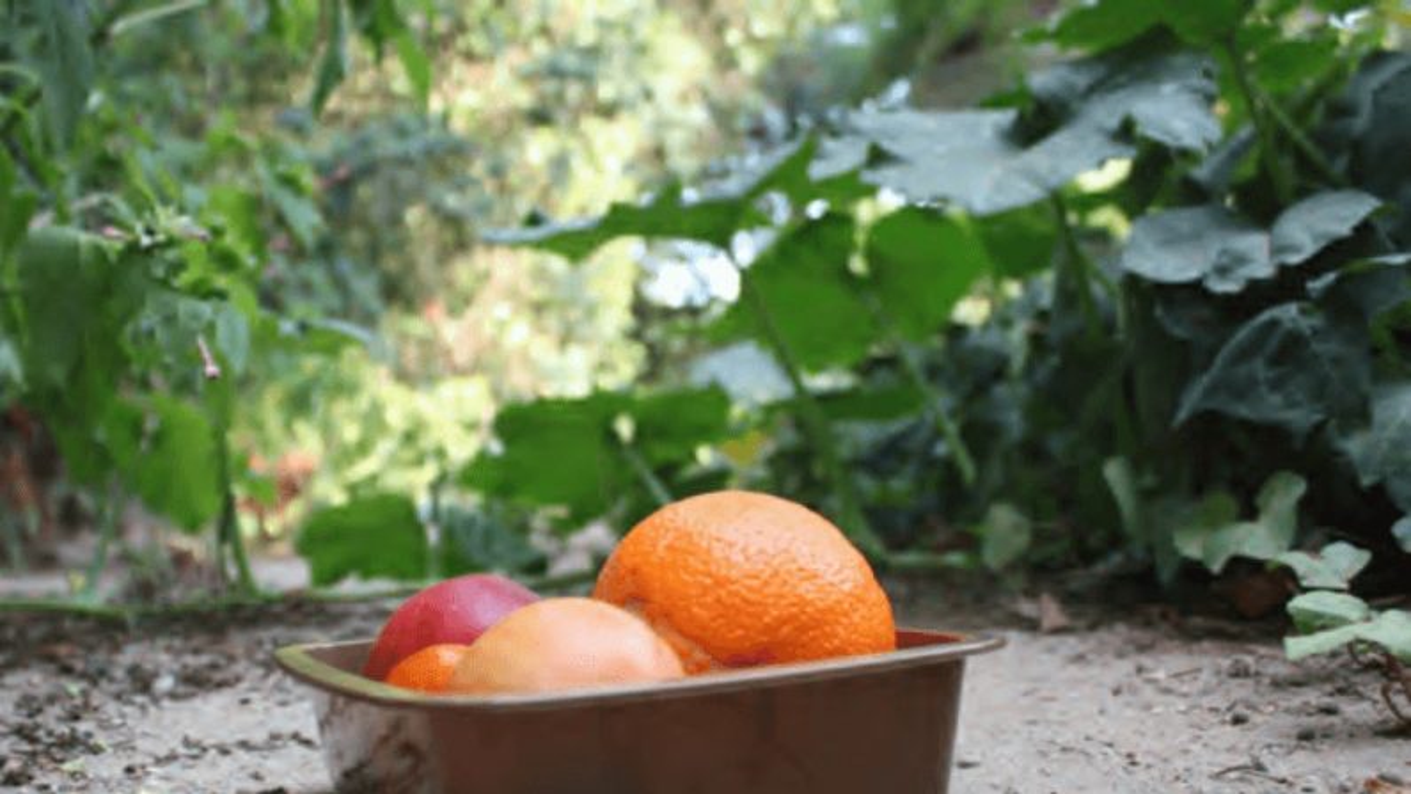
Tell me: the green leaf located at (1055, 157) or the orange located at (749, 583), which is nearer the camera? the orange
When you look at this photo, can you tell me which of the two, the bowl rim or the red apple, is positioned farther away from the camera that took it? the red apple
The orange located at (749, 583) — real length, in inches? about 2.9 inches
